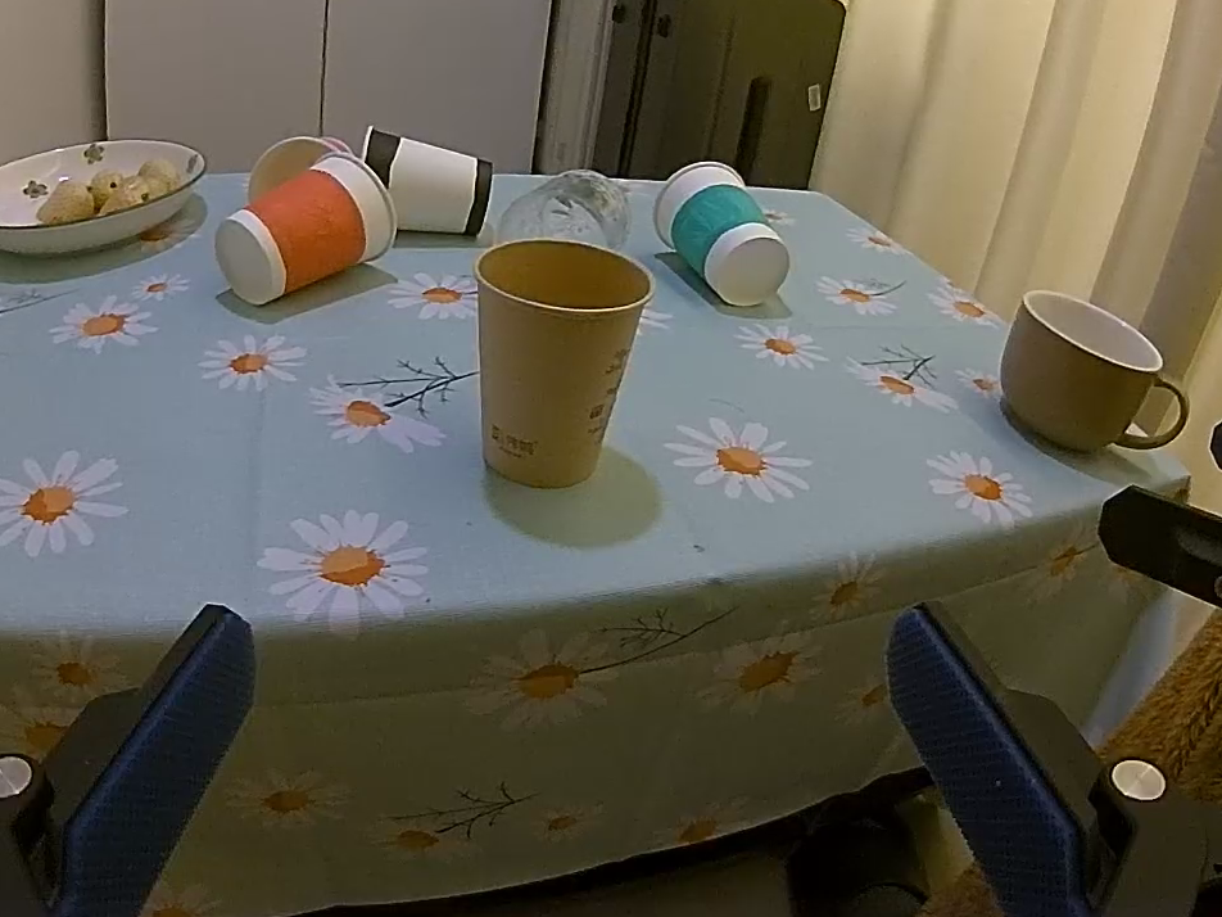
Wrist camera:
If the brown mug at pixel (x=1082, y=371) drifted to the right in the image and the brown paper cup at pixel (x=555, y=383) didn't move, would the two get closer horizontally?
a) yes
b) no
b
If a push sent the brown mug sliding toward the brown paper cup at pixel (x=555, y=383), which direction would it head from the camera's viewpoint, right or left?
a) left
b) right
a
